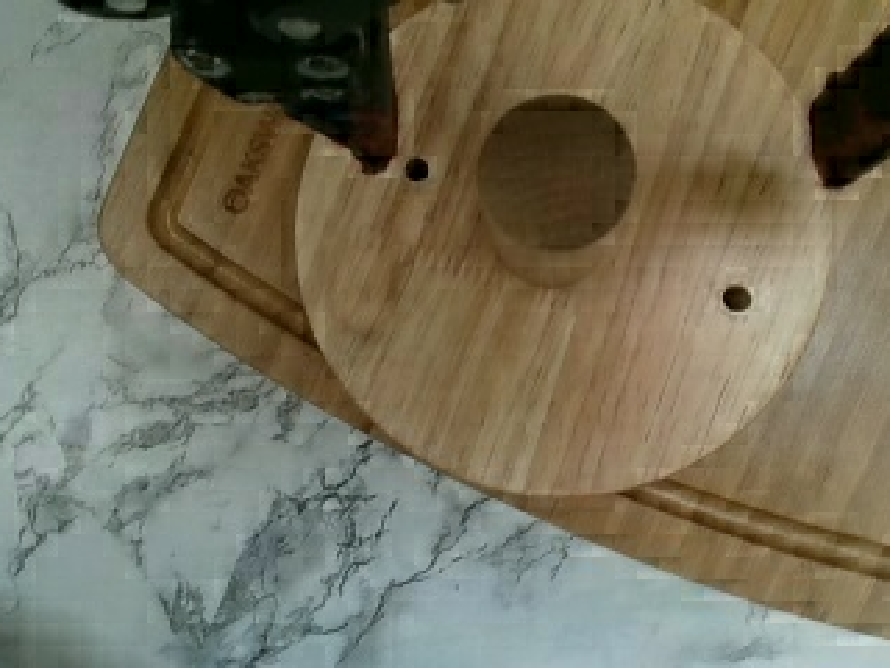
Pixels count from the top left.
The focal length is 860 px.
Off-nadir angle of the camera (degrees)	8
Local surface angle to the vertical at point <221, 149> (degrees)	88
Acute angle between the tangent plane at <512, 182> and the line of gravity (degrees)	81
